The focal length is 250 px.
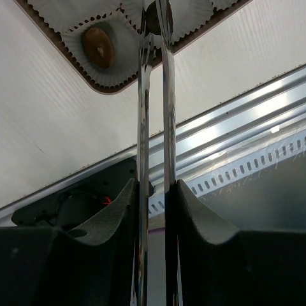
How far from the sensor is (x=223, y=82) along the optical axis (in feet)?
0.95

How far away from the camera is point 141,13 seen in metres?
0.22

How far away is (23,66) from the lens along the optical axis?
25.6 cm

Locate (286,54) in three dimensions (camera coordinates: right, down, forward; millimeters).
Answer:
(152, -113, 277)

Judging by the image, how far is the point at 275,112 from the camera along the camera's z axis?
12.55 inches

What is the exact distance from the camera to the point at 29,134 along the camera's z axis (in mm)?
301

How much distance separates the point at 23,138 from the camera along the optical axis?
0.30 m

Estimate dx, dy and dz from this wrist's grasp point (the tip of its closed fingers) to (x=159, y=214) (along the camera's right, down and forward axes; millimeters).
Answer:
(9, 79, 249)

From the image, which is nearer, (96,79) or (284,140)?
(96,79)

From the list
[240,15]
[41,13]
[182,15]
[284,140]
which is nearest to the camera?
[41,13]

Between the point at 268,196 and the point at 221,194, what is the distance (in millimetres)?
83

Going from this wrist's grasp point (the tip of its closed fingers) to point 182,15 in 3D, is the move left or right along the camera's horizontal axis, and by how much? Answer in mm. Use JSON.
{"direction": "right", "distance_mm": 25}

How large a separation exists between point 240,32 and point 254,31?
0.02m

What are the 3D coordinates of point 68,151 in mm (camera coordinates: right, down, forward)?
(-107, -2, 319)

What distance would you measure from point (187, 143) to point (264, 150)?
115 millimetres

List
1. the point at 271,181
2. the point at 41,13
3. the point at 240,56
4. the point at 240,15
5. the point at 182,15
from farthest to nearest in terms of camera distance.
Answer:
1. the point at 271,181
2. the point at 240,56
3. the point at 240,15
4. the point at 182,15
5. the point at 41,13

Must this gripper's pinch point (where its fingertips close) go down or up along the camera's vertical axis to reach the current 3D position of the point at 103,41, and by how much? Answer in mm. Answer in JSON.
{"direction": "up", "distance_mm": 123}

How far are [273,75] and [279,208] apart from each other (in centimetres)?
24.6

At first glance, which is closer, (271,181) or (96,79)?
(96,79)

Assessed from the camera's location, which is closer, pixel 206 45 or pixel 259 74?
pixel 206 45

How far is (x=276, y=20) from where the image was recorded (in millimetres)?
256

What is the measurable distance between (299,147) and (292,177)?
0.06 metres

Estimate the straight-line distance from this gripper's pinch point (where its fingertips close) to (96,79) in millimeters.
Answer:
134

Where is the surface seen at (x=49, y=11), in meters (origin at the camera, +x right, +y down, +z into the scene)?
(-0.088, -0.121, 0.216)

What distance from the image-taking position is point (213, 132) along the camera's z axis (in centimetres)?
32.6

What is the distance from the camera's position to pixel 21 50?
0.25 meters

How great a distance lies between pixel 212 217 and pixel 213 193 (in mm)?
311
